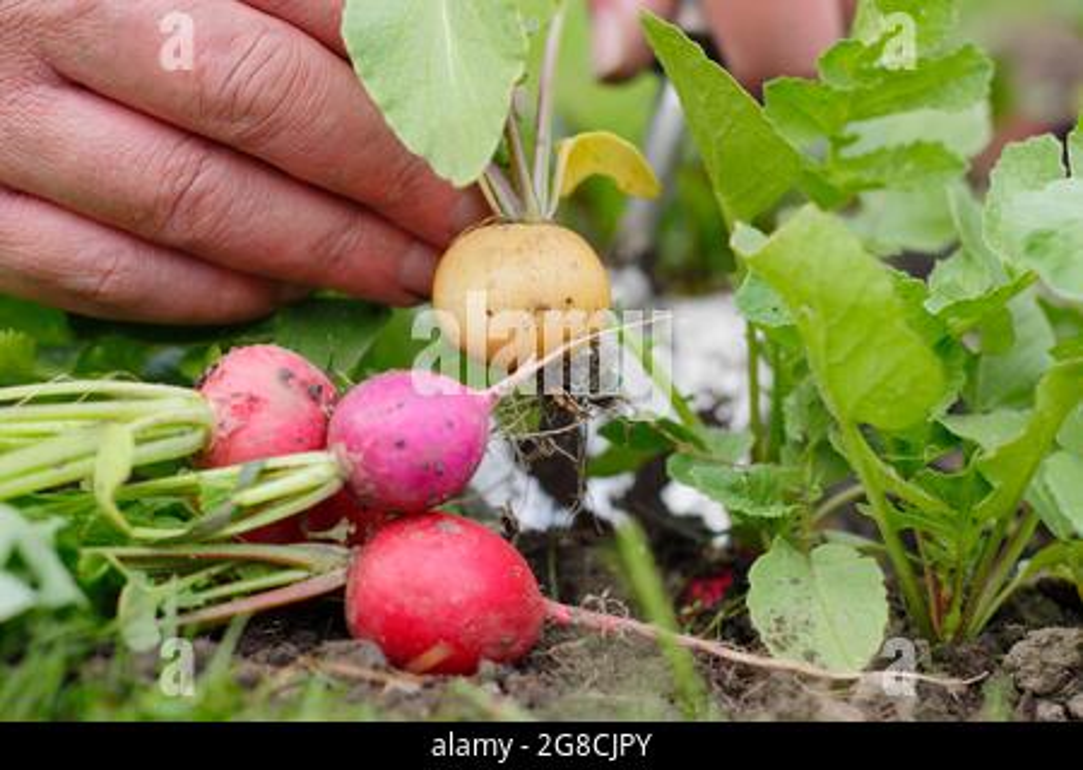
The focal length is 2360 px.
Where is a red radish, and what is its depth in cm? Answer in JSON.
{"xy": [444, 595], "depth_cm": 41.6}
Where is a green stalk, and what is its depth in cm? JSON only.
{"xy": [234, 554], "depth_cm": 41.8}
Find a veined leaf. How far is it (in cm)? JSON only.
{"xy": [877, 95], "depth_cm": 47.7}
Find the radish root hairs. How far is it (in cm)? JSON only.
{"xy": [730, 653], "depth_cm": 42.7}
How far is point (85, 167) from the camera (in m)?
0.473
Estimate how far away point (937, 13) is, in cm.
46.8
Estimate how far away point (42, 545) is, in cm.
38.9
